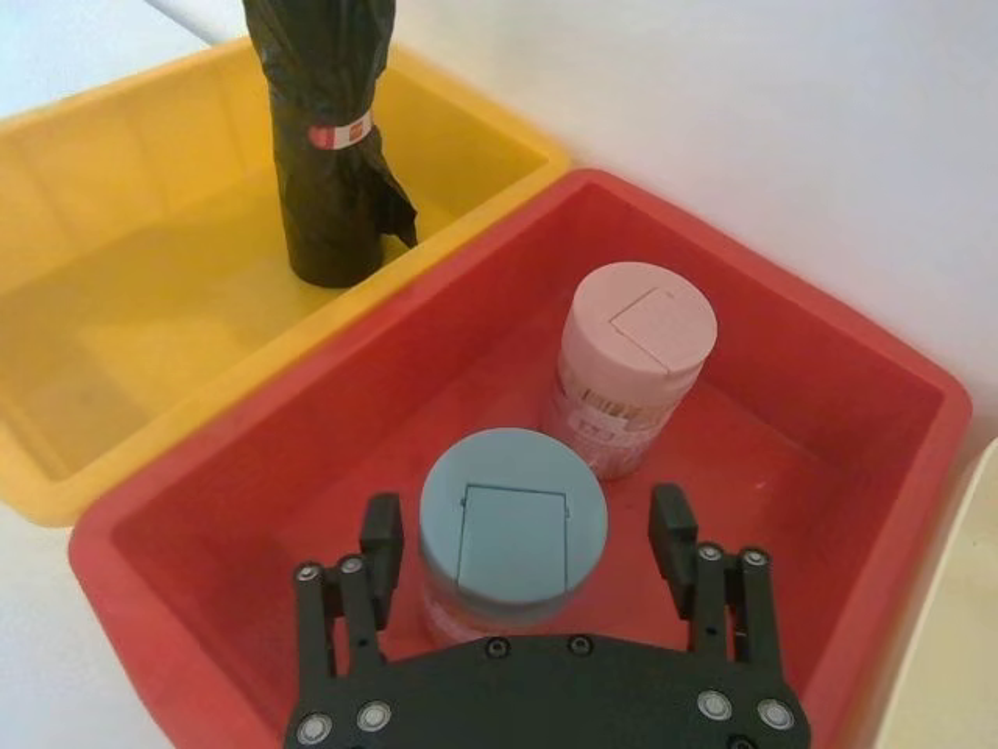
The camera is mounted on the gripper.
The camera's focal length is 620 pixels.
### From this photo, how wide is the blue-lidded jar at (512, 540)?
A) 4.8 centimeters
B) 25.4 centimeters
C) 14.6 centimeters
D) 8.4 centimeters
A

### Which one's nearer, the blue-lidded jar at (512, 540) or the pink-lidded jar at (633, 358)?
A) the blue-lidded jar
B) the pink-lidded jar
A

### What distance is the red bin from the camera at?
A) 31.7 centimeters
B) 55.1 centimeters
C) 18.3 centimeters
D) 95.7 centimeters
C

